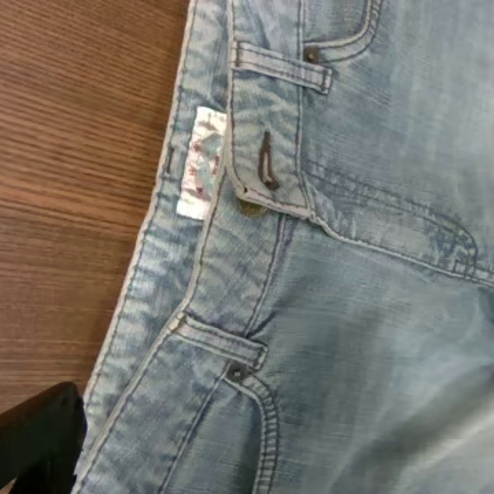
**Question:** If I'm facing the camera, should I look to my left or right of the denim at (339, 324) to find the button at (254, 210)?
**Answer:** right

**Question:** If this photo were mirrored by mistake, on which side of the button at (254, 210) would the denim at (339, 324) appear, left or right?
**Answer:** left

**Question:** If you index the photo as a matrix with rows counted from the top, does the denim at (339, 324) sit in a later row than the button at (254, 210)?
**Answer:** yes

